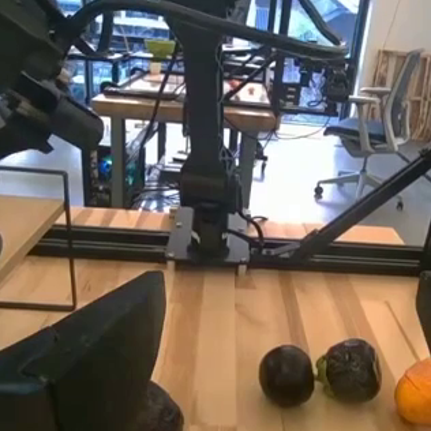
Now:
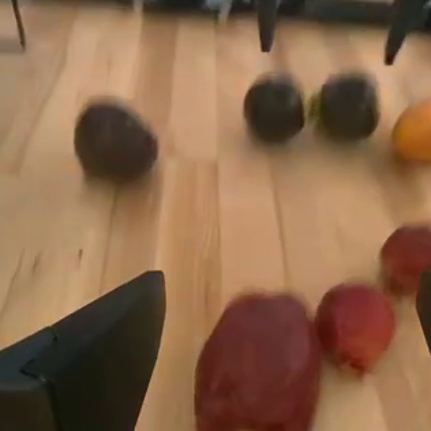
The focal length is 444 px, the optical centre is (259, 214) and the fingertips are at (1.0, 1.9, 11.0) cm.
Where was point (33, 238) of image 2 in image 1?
out of view
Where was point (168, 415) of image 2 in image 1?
out of view
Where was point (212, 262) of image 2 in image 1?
out of view
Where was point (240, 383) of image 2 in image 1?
out of view
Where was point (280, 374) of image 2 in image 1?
out of view
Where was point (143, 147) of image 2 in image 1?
[171, 426]
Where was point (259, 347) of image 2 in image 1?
out of view
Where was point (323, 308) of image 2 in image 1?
out of view
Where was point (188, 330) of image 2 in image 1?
out of view
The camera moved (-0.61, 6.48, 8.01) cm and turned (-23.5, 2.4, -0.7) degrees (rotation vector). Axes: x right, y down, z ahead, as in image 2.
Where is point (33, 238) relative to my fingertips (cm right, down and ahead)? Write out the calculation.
Same point in image 1: out of view, so can't triangulate
Depth by eye: about 30.0 cm
Right of the camera = (x - centre x) * depth / focal length = (33 - 259) * 30.0 / 444 = -15.3 cm
Down from the camera = (y - centre y) * depth / focal length = (238 - 214) * 30.0 / 444 = 1.6 cm
From the fingertips = (right, down, depth) - fingertips = (-15.3, 1.6, 30.0) - (1.0, 1.9, 11.0) = (-16.3, -0.3, 19.0) cm
Between the fingers? no
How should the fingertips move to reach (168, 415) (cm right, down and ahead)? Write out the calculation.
Same point in image 1: out of view, so can't triangulate
Depth by eye: about 23.4 cm
Right of the camera = (x - centre x) * depth / focal length = (168 - 259) * 23.4 / 444 = -4.8 cm
Down from the camera = (y - centre y) * depth / focal length = (415 - 214) * 23.4 / 444 = 10.6 cm
From the fingertips = (right, down, depth) - fingertips = (-4.8, 10.6, 23.4) - (1.0, 1.9, 11.0) = (-5.8, 8.7, 12.4) cm
Between the fingers? no
